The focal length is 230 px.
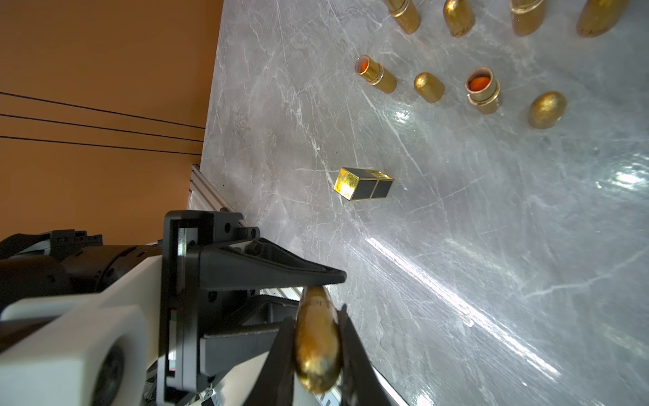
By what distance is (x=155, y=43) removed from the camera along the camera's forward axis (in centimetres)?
49.4

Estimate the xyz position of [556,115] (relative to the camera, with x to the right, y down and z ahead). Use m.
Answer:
(0.162, -0.052, 0.154)

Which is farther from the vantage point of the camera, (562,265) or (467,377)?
(467,377)

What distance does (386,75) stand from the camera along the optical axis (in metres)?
0.23

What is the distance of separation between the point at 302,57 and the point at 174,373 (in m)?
0.37

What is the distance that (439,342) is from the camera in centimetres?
23.1

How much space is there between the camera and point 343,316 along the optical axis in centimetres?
9.3

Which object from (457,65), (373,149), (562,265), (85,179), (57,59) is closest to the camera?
(562,265)

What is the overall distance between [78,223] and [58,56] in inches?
12.98

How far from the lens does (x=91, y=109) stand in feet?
1.55

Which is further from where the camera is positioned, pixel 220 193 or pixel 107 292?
pixel 220 193

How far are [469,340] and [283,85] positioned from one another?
1.299 ft

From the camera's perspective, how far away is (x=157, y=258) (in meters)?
0.13

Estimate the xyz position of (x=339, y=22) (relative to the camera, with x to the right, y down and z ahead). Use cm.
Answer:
(2.9, -21.5, 29.9)

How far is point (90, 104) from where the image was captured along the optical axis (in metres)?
0.47

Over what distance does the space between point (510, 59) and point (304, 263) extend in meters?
0.23

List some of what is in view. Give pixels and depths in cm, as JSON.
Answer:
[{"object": "bullet-shaped cap", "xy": [317, 337], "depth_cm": 7.9}, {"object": "square black-and-gold lipstick", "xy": [363, 184], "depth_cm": 21.1}]

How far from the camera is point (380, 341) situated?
275 millimetres
